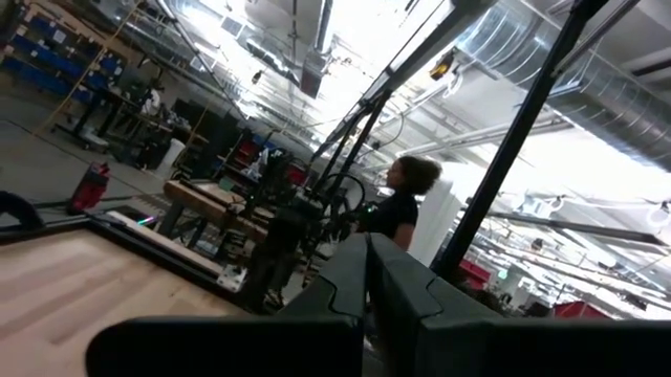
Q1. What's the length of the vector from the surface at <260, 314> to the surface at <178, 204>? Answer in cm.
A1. ~114.2 centimetres.

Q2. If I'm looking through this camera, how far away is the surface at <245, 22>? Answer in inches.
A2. ~171.8 inches.

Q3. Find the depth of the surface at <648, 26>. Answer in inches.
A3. ~81.7 inches.

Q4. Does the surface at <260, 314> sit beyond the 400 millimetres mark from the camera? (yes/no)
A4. Yes.

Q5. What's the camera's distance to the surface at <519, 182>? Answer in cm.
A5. ~436.2 centimetres.

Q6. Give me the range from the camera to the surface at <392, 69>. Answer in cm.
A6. ~279.4 centimetres.

